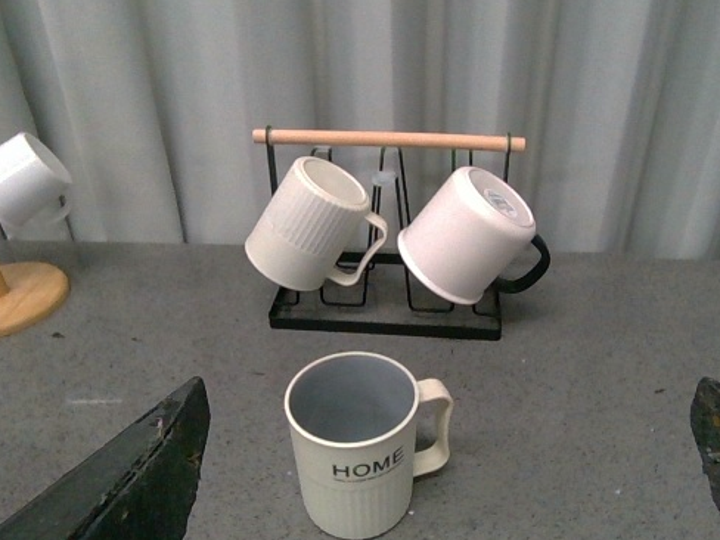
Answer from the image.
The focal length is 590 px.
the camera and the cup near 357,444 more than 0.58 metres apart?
No

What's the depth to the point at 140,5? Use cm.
60.6 centimetres

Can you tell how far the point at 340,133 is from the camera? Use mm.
543 millimetres

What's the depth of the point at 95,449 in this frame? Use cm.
46.4 centimetres

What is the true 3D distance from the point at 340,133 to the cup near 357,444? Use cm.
30.7 centimetres

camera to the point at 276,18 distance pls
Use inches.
23.2 inches

